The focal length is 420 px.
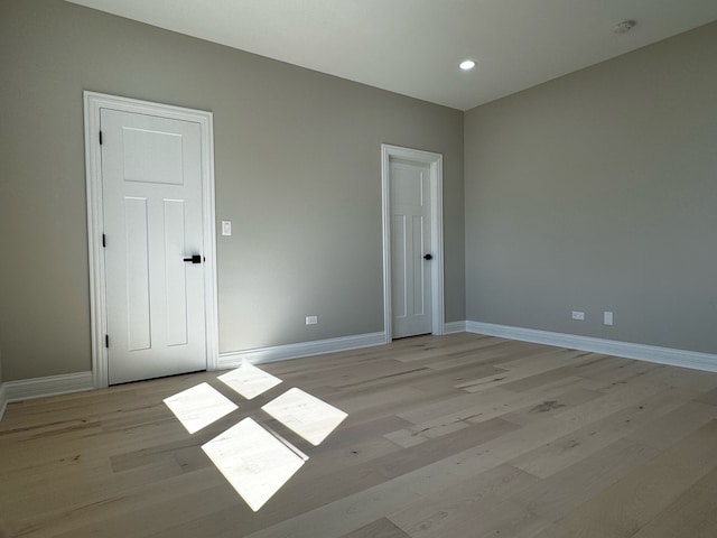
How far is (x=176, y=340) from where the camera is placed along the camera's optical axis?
11.7ft

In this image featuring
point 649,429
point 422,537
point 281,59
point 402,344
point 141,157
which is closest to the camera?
point 422,537

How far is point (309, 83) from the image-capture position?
425 centimetres

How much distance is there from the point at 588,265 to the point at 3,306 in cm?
505

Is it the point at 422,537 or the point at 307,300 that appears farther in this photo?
the point at 307,300

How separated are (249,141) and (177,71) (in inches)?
31.2

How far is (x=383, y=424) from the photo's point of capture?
247 centimetres

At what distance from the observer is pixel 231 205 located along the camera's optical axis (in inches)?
150

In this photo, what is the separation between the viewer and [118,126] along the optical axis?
331 cm

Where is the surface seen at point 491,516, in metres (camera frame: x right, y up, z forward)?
(0.50, -0.92, 1.57)

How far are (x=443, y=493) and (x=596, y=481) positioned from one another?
685 millimetres

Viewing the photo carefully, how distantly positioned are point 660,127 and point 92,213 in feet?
15.9

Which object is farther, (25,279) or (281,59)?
(281,59)

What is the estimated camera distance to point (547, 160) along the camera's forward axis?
15.4 feet

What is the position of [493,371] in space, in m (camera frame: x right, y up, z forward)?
(1.15, -0.87, 3.59)

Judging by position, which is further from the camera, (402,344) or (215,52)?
(402,344)

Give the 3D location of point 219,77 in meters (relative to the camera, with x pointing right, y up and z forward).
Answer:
(-1.24, 1.70, 3.74)

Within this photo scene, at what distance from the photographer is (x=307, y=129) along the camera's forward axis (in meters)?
4.24

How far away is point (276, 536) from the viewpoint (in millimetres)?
1474

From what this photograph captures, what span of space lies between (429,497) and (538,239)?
379cm

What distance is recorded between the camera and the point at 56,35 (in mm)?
3076

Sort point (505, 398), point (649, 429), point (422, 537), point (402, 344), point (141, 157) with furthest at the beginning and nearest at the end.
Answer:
point (402, 344)
point (141, 157)
point (505, 398)
point (649, 429)
point (422, 537)

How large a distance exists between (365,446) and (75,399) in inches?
86.7
